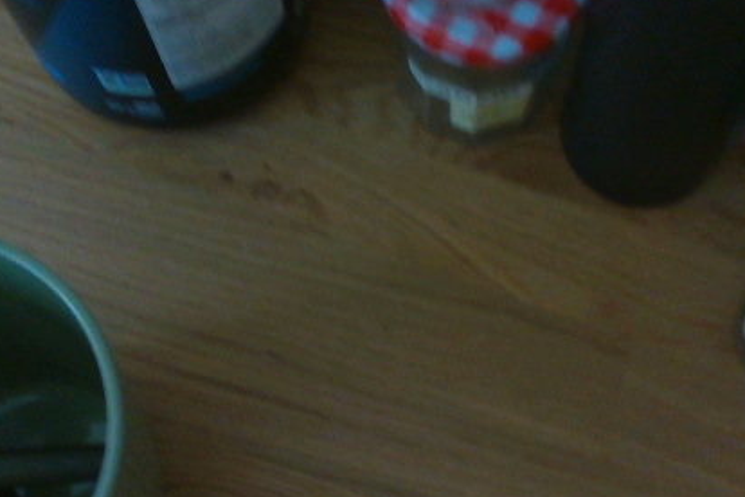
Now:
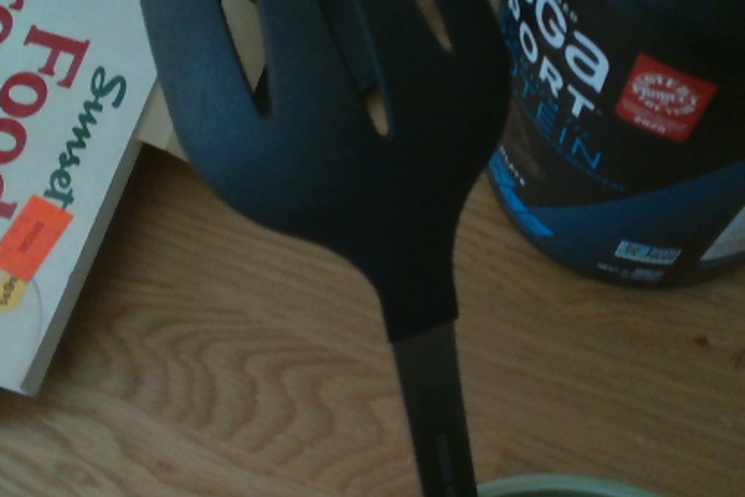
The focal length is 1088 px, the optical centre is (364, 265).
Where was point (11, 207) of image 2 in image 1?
out of view
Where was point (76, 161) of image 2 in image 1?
out of view
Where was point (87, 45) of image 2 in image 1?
out of view
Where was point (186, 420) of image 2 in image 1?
out of view
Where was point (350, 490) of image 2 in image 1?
out of view
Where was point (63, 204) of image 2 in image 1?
out of view
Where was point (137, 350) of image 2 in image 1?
out of view
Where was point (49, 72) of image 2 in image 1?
out of view
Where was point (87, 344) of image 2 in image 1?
out of view
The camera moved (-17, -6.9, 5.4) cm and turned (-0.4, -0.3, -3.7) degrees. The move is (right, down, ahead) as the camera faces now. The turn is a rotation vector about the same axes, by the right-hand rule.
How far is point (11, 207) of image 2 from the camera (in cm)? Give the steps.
Match in image 1: out of view, so can't triangulate
Depth by eye ≈ 36.9 cm
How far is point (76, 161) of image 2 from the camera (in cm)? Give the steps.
Match in image 1: out of view, so can't triangulate
Depth by eye ≈ 37.4 cm
